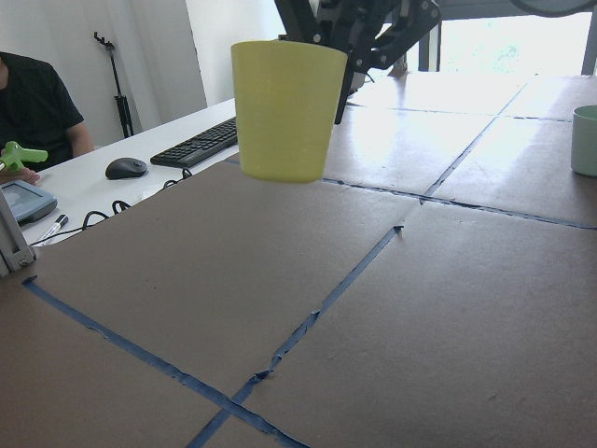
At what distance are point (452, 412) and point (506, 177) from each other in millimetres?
421

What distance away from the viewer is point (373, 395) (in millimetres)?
332

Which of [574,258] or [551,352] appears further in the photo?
[574,258]

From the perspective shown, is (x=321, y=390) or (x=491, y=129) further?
(x=491, y=129)

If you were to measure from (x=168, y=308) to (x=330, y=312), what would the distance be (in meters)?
0.17

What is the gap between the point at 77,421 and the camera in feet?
1.13

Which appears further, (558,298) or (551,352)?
(558,298)

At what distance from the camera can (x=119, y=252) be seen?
22.45 inches

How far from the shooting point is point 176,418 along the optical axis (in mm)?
335

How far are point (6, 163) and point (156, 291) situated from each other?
77.6cm

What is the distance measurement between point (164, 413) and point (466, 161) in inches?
22.58

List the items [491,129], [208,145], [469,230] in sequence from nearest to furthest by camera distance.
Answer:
1. [469,230]
2. [491,129]
3. [208,145]

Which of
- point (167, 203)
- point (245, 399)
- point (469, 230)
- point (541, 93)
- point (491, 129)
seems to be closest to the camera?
point (245, 399)

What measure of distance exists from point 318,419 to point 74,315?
0.30 meters

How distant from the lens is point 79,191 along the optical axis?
1.04 meters

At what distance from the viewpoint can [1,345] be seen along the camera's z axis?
43.3cm

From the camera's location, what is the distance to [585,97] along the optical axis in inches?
36.30

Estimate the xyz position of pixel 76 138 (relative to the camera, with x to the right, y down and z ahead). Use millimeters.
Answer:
(-805, -319, 1572)

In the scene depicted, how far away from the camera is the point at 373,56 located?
362mm

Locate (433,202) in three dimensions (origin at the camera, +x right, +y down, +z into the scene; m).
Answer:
(0.182, -0.033, 0.590)

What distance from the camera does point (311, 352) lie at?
37.8cm

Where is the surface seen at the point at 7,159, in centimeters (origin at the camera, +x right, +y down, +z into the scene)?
(-68.5, -15.9, 101.8)

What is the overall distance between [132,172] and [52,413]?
817 mm
